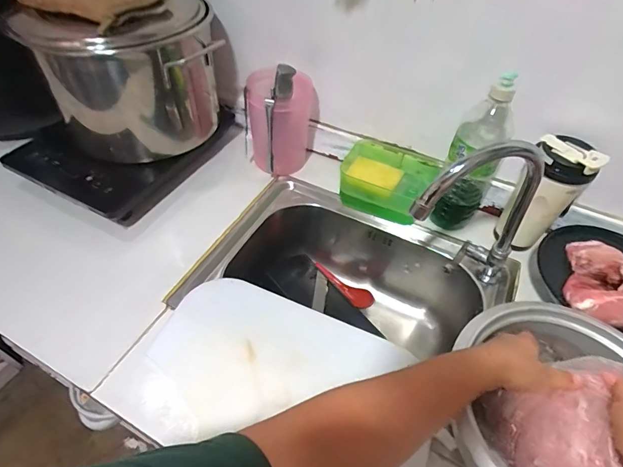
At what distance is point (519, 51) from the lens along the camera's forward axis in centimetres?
58.7

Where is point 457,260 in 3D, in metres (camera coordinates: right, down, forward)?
(0.250, 0.047, 0.652)

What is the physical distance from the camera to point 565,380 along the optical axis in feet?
1.323

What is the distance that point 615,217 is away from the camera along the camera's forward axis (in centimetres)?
58.8

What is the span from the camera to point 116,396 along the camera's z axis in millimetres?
477

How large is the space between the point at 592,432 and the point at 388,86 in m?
0.557

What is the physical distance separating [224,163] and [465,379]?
22.85 inches

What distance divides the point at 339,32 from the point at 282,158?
9.50 inches

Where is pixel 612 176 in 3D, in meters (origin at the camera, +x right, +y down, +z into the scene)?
(0.466, -0.088, 0.594)

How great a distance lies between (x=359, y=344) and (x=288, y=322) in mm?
105

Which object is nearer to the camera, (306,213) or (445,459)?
(445,459)

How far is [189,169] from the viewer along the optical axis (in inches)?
28.65

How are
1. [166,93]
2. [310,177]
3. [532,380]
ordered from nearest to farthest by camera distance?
[532,380] → [166,93] → [310,177]

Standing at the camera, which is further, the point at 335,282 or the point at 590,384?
the point at 335,282

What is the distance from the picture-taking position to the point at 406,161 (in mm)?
696

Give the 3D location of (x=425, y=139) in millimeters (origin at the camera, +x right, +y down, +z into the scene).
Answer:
(215, -177, 717)

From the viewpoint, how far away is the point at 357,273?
32.19 inches

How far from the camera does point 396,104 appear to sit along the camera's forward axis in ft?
2.254

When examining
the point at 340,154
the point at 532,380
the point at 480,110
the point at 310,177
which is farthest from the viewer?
the point at 310,177

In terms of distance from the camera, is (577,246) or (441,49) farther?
(441,49)

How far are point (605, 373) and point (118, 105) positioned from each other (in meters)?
0.791

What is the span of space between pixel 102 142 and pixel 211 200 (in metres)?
0.223

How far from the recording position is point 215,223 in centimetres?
78.3
